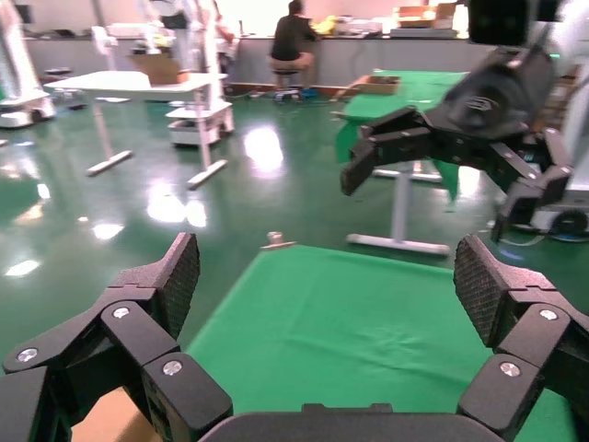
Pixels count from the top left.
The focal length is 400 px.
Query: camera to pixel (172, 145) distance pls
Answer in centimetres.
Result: In camera coordinates, pixel (172, 145) has a depth of 390.9 cm.
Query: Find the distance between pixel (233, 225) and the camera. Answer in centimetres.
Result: Pixel (233, 225) is at a depth of 253.7 cm.
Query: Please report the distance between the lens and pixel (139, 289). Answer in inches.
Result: The distance between the lens and pixel (139, 289) is 4.7 in.
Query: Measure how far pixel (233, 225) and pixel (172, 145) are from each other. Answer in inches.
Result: distance from pixel (233, 225) to pixel (172, 145) is roughly 69.3 in
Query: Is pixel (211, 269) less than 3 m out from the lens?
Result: yes
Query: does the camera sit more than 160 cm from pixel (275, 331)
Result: no
